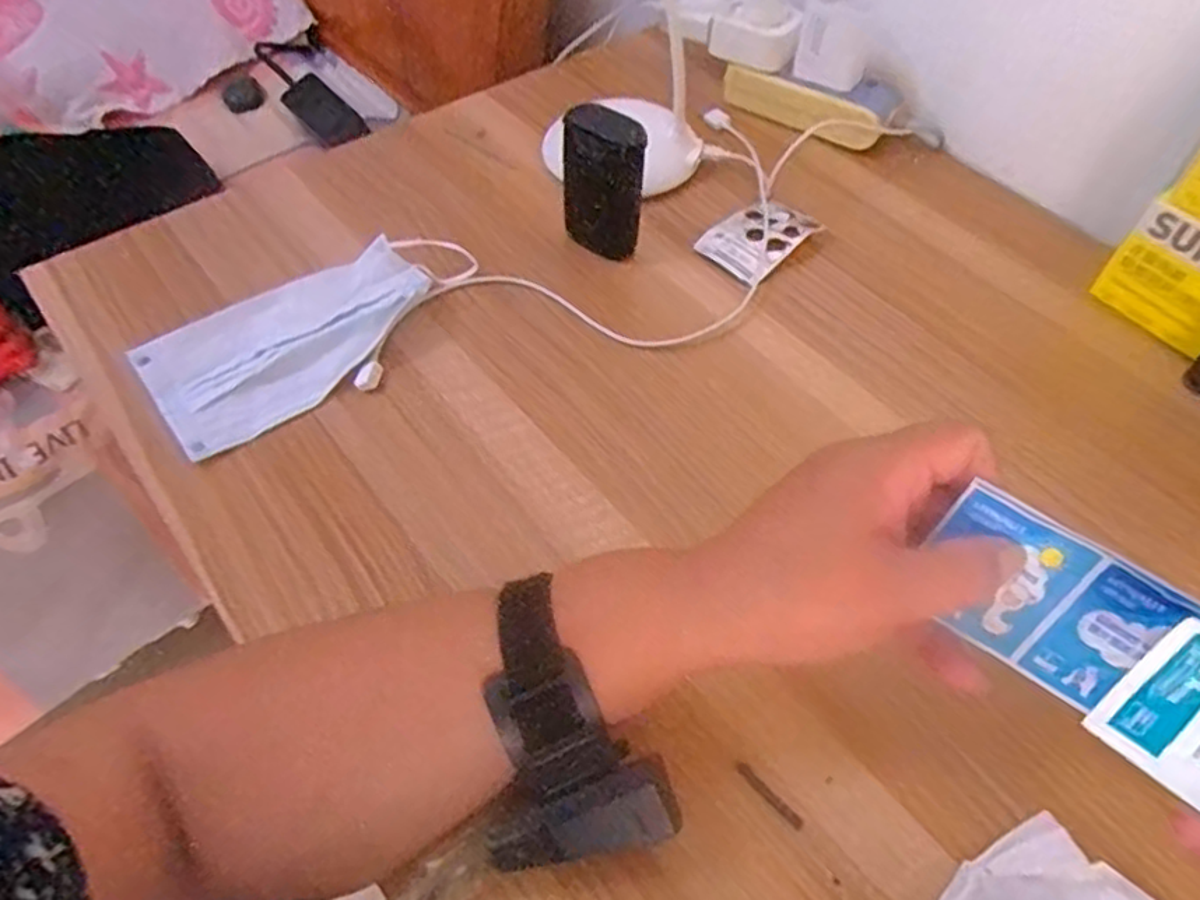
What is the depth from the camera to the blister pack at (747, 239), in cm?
54.7
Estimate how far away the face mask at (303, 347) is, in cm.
47.6
